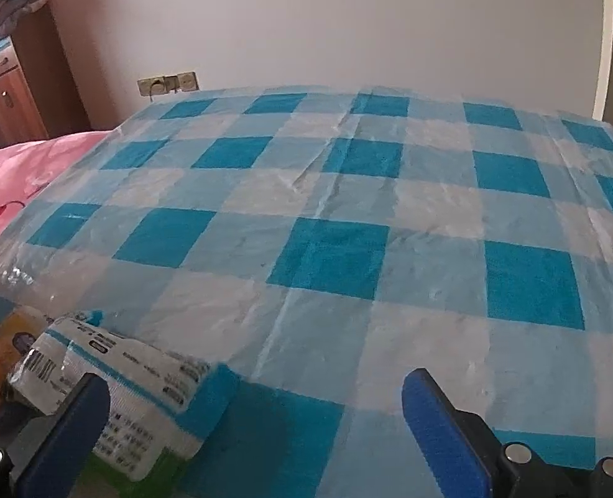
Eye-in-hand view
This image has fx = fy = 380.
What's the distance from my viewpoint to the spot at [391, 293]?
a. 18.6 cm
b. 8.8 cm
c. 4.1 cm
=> a
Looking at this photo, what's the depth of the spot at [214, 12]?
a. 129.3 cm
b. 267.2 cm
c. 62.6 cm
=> a
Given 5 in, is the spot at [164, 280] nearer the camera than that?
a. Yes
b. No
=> b
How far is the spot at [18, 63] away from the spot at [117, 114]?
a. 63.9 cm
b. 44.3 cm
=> a
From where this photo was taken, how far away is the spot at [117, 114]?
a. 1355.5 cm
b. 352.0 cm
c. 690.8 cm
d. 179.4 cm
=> d
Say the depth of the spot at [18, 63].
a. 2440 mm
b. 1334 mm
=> b
